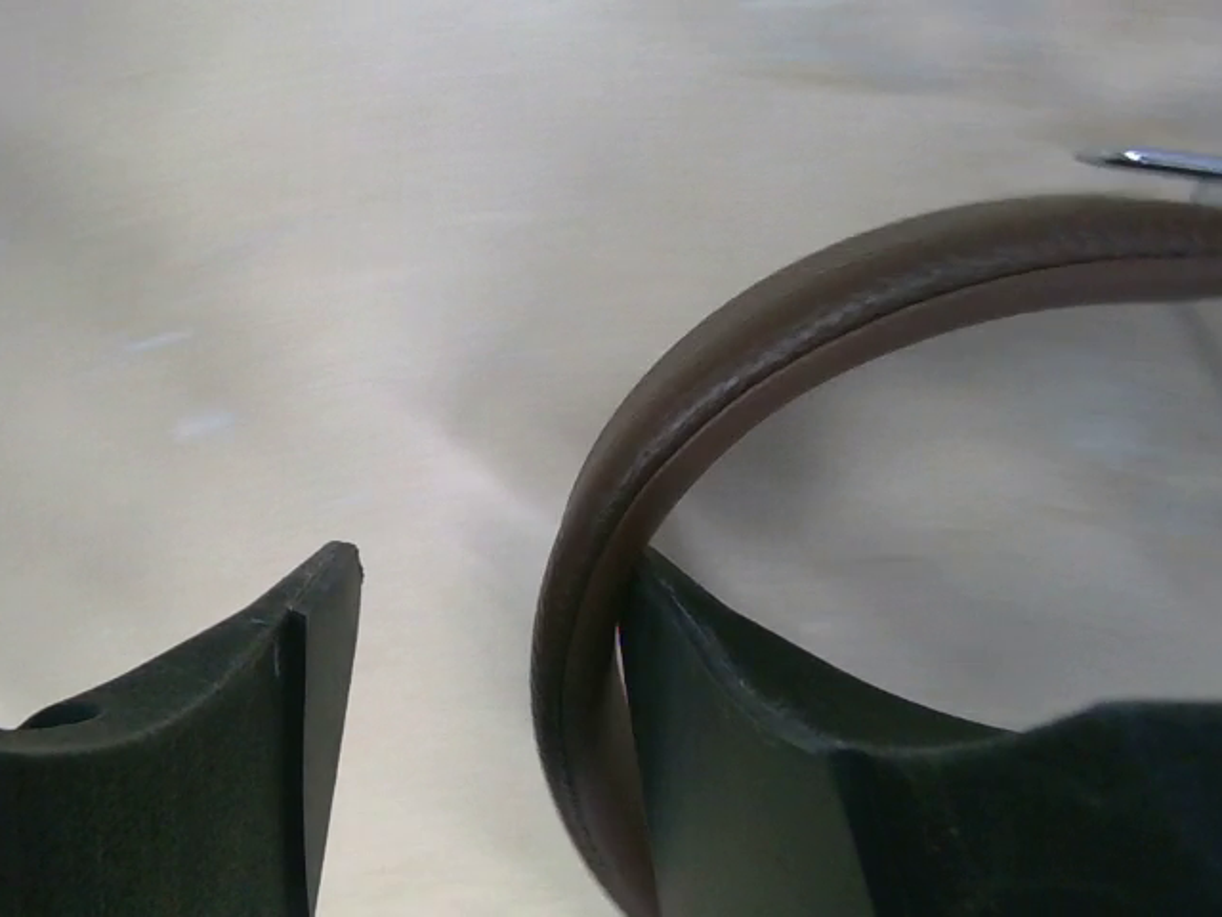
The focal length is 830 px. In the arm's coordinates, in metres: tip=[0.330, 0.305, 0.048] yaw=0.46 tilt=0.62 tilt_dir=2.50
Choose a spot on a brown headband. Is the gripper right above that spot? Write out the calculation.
Brown headband: pixel (976, 262)
Going straight down, the gripper lands at: (534, 491)
Gap right in the image ≈ 0.067 m
Gap up in the image ≈ 0.056 m
Image right, in the arm's axes = (cos(yaw), sin(yaw)) = (cos(0.46), sin(0.46)) = (0.896, 0.444)
Image up, in the arm's axes = (-sin(yaw), cos(yaw)) = (-0.444, 0.896)
Move = gap right × image right + gap up × image up = 0.067 × (0.896, 0.444) + 0.056 × (-0.444, 0.896) = (0.035, 0.080) m
Target = tip + move = (0.330, 0.305) + (0.035, 0.080) = (0.365, 0.385) m
Length of the move = √(0.035² + 0.080²) = 0.087 m
Lined up (within 0.02 m)? 0.087 ≥ 0.02, so no
